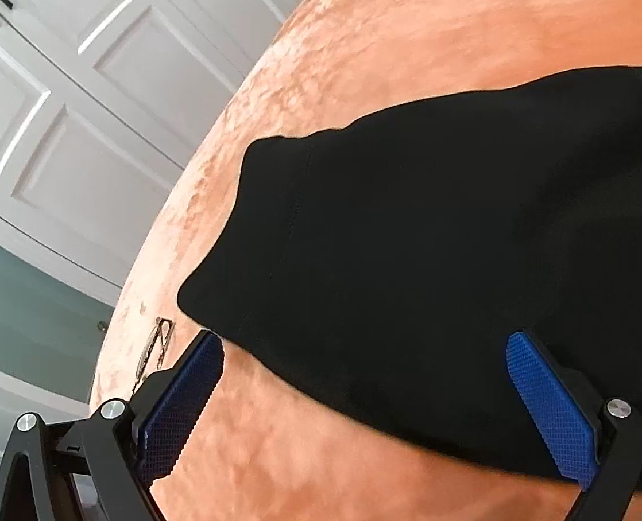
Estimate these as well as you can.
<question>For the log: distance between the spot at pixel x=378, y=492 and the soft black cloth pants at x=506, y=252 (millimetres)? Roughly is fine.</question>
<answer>133 millimeters</answer>
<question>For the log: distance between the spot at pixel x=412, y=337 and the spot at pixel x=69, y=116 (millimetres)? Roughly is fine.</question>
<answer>1027 millimeters</answer>
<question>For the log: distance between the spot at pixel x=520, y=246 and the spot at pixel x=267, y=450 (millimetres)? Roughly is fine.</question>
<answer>181 millimeters</answer>
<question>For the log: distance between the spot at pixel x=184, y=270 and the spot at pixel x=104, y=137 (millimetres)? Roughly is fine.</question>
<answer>780 millimeters</answer>
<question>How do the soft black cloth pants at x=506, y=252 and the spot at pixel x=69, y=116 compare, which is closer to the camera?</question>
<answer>the soft black cloth pants at x=506, y=252</answer>
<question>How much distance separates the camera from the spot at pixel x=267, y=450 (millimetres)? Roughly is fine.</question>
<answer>193 millimeters</answer>
